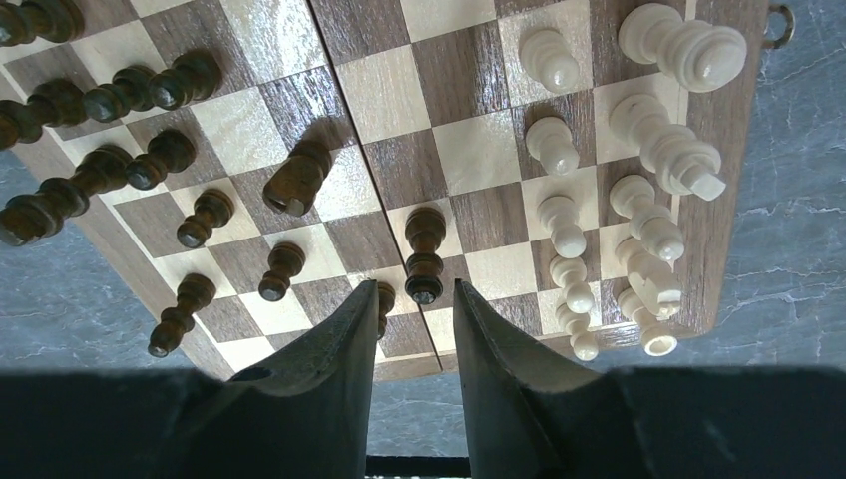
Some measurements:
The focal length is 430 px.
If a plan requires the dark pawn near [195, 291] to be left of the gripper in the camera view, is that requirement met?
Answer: yes
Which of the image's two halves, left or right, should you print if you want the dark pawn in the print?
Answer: left
